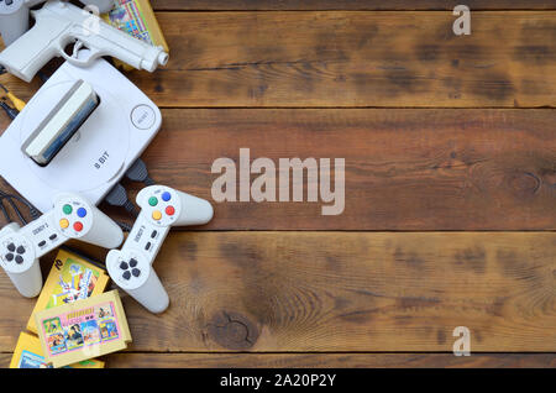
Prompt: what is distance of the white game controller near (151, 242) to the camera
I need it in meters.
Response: approximately 0.996 m

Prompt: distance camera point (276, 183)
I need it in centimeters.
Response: approximately 106.7 cm

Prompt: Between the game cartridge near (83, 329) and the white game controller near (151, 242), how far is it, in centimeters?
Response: approximately 13.7 cm

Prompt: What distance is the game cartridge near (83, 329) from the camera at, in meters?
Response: approximately 1.009 m

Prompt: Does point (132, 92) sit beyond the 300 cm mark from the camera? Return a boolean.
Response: false

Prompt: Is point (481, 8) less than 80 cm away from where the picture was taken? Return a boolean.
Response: false

